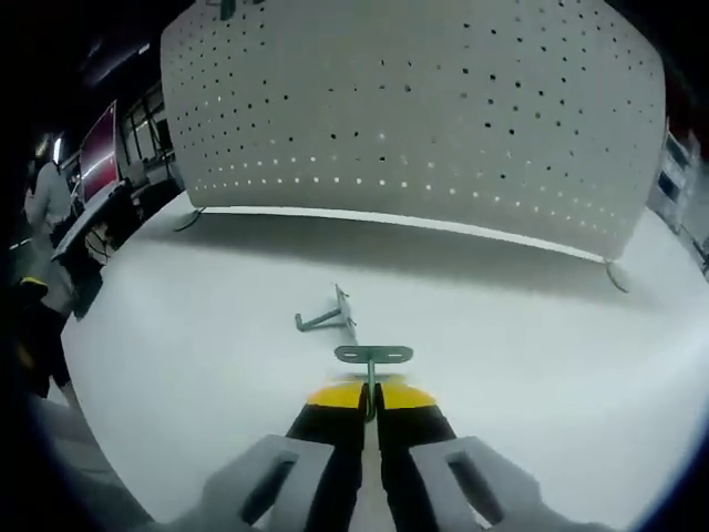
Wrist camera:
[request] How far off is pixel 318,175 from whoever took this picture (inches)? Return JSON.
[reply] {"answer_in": 9.8}
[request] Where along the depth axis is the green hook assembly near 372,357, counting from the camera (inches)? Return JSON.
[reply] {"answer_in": 5.2}
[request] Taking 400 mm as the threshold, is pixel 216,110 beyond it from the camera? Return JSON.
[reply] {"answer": false}
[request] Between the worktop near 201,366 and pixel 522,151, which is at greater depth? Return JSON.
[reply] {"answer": "pixel 522,151"}
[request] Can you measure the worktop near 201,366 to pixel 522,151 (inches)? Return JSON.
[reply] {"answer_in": 13.7}
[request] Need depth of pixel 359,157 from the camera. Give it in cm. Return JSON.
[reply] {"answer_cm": 22.6}
